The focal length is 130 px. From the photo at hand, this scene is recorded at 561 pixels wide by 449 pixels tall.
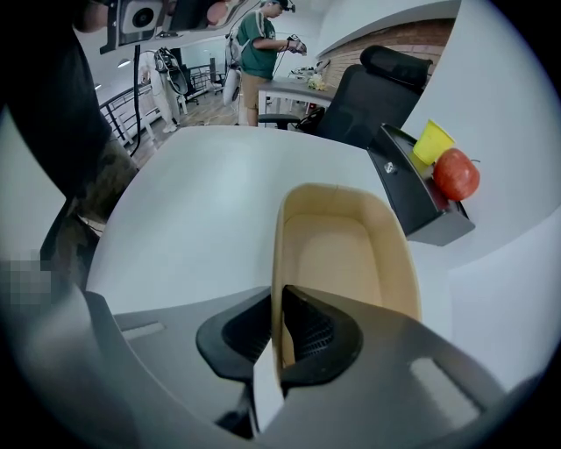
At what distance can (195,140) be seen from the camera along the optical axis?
0.217m

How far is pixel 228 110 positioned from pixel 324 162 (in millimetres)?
2993

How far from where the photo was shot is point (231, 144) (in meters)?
0.219

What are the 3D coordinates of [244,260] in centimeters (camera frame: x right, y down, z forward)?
(-4.0, 4.0, 13.3)

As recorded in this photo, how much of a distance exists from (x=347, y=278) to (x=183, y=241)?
19.7cm

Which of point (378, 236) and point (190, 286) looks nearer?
point (190, 286)

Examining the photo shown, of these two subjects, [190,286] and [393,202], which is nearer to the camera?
[190,286]

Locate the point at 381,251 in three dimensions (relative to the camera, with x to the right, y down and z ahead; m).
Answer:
(0.128, 0.037, 0.144)

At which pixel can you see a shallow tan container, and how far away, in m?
(337, 255), 0.147 m

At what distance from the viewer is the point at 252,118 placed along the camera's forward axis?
113.2 centimetres

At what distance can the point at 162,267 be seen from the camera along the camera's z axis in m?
0.115

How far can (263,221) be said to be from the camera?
0.156 meters

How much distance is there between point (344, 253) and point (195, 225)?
0.600ft

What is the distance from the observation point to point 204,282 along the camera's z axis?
0.384ft

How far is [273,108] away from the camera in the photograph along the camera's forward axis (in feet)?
5.719

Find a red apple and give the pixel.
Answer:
(456, 174)

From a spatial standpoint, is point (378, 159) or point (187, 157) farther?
point (378, 159)

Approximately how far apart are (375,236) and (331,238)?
6.3 cm

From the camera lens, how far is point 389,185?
0.199m
